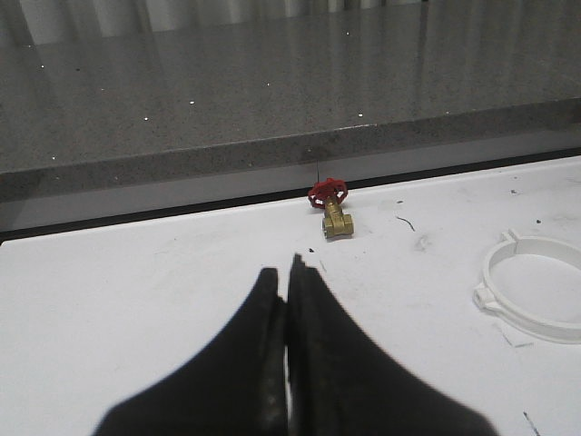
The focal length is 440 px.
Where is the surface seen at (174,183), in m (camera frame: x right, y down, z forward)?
(-0.152, -0.018, 0.580)

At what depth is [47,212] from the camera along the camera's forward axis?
1.896 feet

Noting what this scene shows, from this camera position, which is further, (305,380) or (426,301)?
(426,301)

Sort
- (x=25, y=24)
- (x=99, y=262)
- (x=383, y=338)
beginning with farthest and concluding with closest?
(x=25, y=24), (x=99, y=262), (x=383, y=338)

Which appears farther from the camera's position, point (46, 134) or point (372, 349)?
point (46, 134)

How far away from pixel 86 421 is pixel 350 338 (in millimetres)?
372

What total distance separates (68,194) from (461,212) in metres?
0.495

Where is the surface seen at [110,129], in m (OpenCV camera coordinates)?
(-0.249, -0.094, 0.617)

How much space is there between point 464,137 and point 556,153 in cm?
15.7

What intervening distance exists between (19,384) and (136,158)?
0.267m

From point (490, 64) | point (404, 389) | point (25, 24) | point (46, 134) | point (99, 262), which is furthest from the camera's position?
point (25, 24)

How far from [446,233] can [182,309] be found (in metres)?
0.311

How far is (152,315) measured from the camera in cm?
45.7

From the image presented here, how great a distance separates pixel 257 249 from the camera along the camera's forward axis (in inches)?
20.83

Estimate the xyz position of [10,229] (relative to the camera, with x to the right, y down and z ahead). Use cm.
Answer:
(-36.7, 4.1, 58.6)

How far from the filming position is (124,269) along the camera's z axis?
518mm

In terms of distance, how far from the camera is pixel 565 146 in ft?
2.097

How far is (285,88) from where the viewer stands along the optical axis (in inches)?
27.35

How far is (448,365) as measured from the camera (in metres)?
0.383

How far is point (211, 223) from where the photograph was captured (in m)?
0.578

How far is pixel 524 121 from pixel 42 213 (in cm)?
64.0

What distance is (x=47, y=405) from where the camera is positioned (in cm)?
38.2

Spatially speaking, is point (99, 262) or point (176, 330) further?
point (99, 262)
